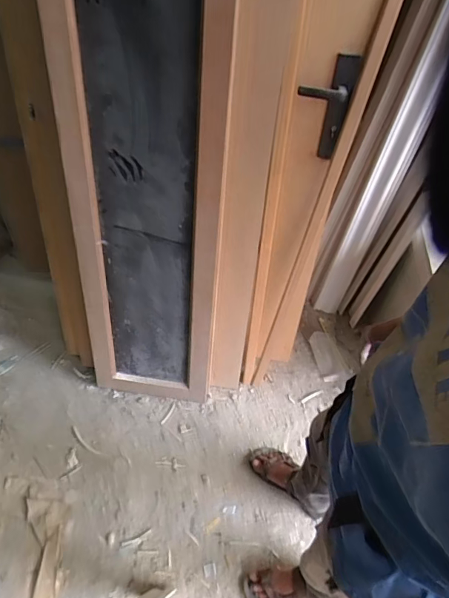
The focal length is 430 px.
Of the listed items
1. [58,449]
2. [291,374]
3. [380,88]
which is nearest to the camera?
[380,88]

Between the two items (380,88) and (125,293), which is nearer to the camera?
(380,88)

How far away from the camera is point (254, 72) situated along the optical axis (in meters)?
0.99

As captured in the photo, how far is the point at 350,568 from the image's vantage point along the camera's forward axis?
47.8cm

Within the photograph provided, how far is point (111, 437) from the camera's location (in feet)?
4.89

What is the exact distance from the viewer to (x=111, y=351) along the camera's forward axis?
149.9 centimetres

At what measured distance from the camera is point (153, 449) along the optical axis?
146.6 centimetres

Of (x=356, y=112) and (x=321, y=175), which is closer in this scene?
(x=356, y=112)

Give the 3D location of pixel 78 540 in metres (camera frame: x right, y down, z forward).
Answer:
(-0.440, 0.732, 1.287)

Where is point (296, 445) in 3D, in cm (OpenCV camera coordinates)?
(25.3, 51.2, 148.8)

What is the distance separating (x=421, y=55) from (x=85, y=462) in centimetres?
154.7

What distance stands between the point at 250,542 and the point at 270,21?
4.533 ft

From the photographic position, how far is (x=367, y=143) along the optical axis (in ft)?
4.08

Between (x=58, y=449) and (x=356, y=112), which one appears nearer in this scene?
(x=356, y=112)

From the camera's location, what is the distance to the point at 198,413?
155.8 centimetres

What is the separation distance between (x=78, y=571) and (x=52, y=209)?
3.496 feet

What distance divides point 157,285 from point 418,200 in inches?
34.38

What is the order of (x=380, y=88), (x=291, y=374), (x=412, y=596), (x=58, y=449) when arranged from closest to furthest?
(x=412, y=596) < (x=380, y=88) < (x=58, y=449) < (x=291, y=374)

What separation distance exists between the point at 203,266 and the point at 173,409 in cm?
58.1

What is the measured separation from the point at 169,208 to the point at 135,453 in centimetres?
85.1

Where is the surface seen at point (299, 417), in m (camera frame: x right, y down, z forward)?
(0.276, 0.434, 1.564)

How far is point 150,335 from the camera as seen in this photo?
4.685ft

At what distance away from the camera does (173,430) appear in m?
1.51
